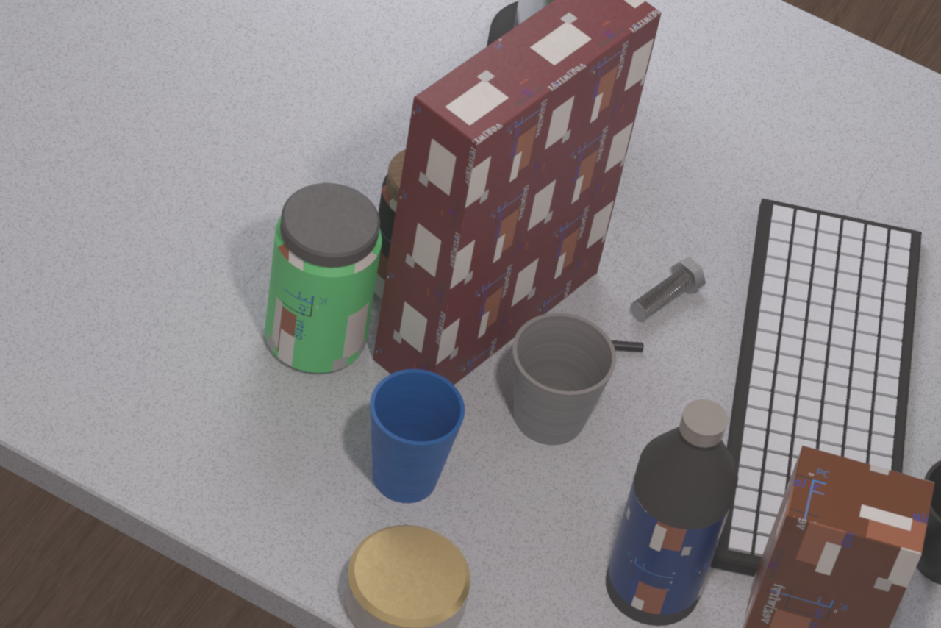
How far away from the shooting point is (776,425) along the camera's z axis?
2.027 meters

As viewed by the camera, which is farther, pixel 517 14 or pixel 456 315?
pixel 517 14

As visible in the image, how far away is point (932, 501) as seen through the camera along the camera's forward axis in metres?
1.975

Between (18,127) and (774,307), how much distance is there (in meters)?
0.606

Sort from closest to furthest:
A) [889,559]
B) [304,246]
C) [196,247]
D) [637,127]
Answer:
[889,559] < [304,246] < [196,247] < [637,127]

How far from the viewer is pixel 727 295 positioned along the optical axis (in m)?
2.126

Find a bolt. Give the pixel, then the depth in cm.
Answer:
(670, 287), 209.9 cm

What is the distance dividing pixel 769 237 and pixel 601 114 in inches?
10.56

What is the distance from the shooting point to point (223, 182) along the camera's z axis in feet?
7.003

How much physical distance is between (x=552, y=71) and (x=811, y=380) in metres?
0.360

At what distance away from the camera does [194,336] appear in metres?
2.034

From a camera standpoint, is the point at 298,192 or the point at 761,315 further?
the point at 761,315

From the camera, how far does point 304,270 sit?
193.6 cm

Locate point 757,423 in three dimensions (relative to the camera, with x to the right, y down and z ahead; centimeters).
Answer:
(21.3, 8.1, 202.6)

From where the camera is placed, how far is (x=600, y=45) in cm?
187.7

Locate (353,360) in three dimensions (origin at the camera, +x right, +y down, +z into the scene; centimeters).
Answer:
(-8.7, 3.5, 202.8)

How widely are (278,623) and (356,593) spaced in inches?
44.93

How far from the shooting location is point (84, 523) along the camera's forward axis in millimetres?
3043

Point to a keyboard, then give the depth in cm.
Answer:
(817, 359), 207.3 cm
